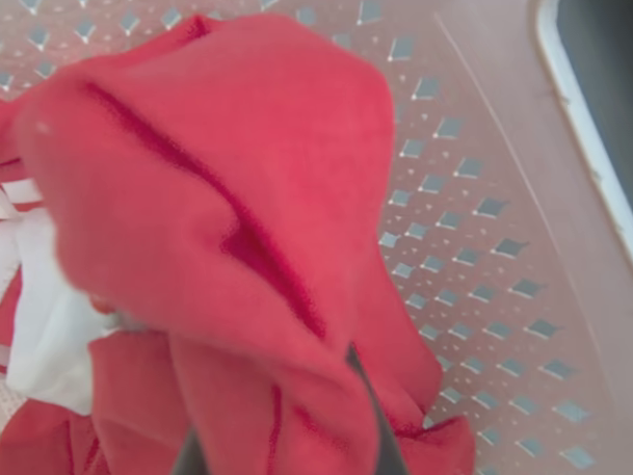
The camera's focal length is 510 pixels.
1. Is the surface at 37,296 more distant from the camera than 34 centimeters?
no
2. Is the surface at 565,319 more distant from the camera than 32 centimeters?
no
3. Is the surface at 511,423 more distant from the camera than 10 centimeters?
yes
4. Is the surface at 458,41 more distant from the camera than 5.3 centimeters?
yes
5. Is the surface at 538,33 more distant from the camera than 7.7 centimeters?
yes
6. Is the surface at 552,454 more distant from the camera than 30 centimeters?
no
